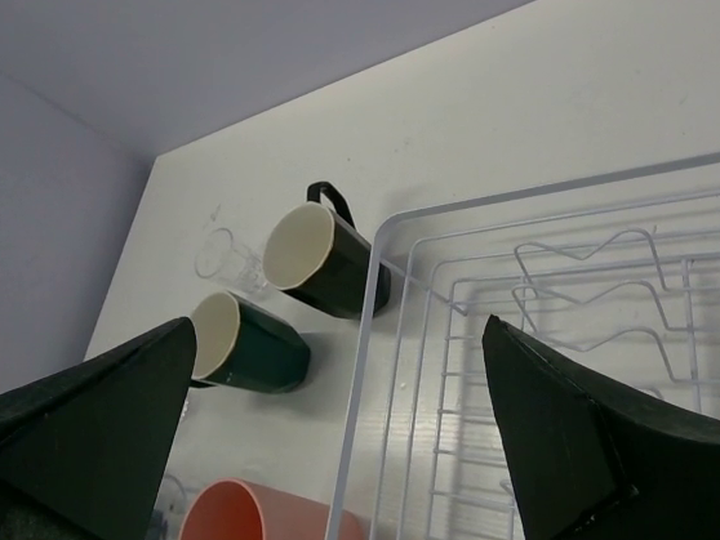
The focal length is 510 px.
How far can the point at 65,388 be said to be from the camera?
0.09 metres

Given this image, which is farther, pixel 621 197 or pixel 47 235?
pixel 47 235

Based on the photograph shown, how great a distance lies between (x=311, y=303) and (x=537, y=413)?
0.35 metres

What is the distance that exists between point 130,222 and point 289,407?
619mm

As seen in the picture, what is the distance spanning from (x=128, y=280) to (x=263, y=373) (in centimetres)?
47.4

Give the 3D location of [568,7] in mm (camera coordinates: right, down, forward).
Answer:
(210, -265, 507)

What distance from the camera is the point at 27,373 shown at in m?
0.79

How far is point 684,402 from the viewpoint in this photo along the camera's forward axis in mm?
325

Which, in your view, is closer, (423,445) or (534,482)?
(534,482)

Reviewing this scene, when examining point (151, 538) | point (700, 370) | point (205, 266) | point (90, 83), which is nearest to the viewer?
point (700, 370)

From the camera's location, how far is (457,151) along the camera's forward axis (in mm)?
520

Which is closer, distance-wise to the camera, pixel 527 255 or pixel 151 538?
pixel 527 255

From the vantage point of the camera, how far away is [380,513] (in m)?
0.42

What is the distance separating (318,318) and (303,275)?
13.4 centimetres

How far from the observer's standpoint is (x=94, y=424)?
3.74 inches

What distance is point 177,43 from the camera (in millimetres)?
685

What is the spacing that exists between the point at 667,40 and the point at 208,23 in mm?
520

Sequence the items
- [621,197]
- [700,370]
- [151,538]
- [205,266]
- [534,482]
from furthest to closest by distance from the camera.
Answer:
1. [205,266]
2. [151,538]
3. [621,197]
4. [700,370]
5. [534,482]

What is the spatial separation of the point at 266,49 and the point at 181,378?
2.046 feet

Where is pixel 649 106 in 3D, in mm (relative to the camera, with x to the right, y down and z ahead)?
(239, -135, 417)

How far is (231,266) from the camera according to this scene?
0.67 m

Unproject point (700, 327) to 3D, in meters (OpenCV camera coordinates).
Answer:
(0.224, 0.038, 0.333)

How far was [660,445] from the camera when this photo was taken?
6.3cm
